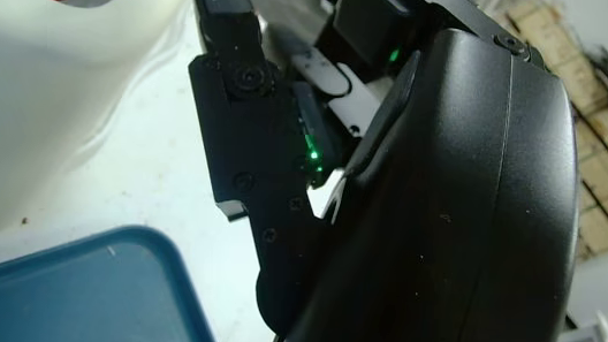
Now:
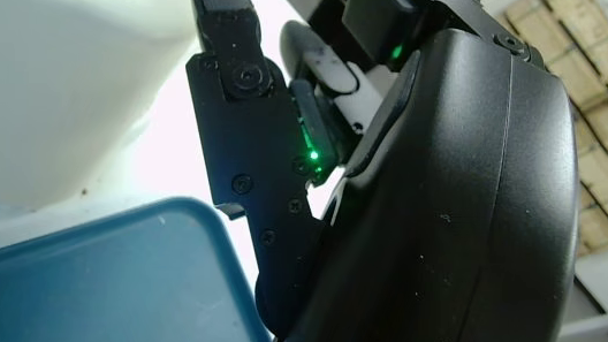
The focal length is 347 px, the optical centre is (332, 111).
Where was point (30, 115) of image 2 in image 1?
out of view
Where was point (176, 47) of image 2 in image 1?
[119, 71]
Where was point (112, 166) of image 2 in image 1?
[57, 192]
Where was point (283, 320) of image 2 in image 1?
on the gripper
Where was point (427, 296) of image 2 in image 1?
on the gripper
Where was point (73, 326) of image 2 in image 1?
out of view
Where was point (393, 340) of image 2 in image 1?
on the gripper
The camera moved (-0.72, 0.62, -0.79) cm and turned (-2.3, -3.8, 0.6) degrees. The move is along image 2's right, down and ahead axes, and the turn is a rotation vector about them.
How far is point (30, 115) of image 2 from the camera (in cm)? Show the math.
In image 1: out of view, so can't triangulate
Depth by eye ≈ 13.5 cm
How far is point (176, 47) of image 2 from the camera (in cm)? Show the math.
In image 1: (119, 71)
Lens distortion: small
Without the rotation = (119, 71) rotated by (2.3, 3.8, -0.6) degrees = (148, 61)
Shift in x = 148 − 176 = -28 px
Pixels from centre = 148 − 332 = -184 px
Depth = (focal length × move right − pixels from centre × move ahead) / shift = (347 × (-0.72) − (-184) × (-0.79)) / (-28) = (-249.84 − 145.36) / (-28) = -395.2 / (-28) = 14.1 cm
